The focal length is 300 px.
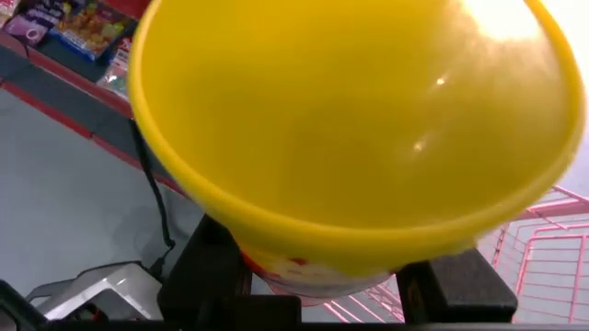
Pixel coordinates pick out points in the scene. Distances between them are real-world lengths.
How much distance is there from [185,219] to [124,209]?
0.785ft

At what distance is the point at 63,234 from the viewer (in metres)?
1.12

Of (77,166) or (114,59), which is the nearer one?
(114,59)

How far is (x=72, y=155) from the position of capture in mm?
1212

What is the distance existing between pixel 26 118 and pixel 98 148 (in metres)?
0.35

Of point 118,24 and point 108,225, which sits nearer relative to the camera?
point 118,24

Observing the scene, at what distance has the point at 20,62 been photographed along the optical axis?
4.067 feet

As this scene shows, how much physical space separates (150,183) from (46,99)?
556 millimetres

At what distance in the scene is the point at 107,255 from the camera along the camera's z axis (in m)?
1.11

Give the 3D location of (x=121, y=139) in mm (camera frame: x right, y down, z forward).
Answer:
(-656, -104, 1156)

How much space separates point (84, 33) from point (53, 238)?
774mm

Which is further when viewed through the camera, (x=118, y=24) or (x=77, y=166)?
(x=77, y=166)

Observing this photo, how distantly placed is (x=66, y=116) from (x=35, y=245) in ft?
1.64

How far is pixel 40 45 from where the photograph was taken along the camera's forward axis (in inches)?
31.93

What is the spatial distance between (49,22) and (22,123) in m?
0.65

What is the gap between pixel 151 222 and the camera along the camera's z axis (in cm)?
115.0

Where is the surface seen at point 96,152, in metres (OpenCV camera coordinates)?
(-0.797, -0.058, 1.219)

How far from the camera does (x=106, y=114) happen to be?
1.19 meters

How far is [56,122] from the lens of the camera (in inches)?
49.26

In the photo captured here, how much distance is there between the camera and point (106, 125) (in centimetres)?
117.0

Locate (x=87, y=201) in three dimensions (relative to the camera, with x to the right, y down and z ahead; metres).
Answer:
(-0.792, 0.138, 1.162)
